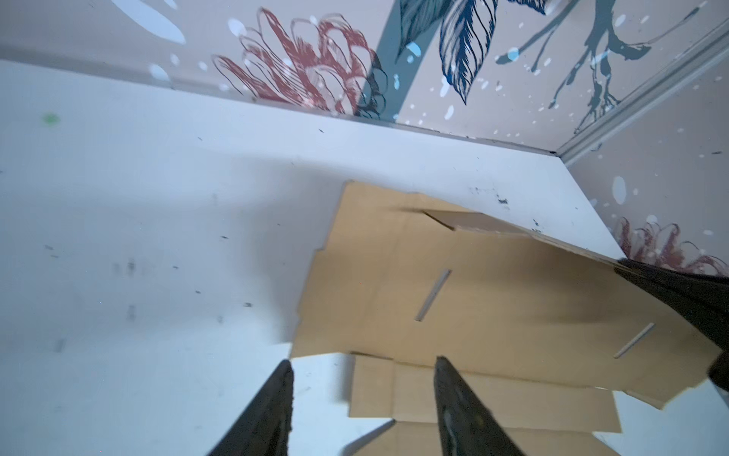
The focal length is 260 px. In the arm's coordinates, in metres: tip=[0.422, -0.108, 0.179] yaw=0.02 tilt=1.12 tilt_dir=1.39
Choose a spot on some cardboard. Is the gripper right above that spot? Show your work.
Cardboard: at (525, 404)
Spot straight below the gripper: (289, 397)
Error right in the picture ~ 0.259 m
Error up in the picture ~ -0.005 m
Picture right, in the arm's axes = (cos(yaw), sin(yaw)) = (cos(0.02), sin(0.02)) = (1.000, 0.020)
Picture up, in the arm's axes = (-sin(yaw), cos(yaw)) = (-0.020, 1.000)
Move = error right * picture right + error up * picture up = 0.259 * (1.000, 0.020) + (-0.005) * (-0.020, 1.000) = (0.259, 0.000) m
Target = tip + move = (0.422, -0.108) + (0.259, 0.000) = (0.681, -0.108) m
Distance to move = sqrt(0.259**2 + 0.000**2) = 0.259 m
Lined up (within 0.02 m)? 0.259 >= 0.02, so no
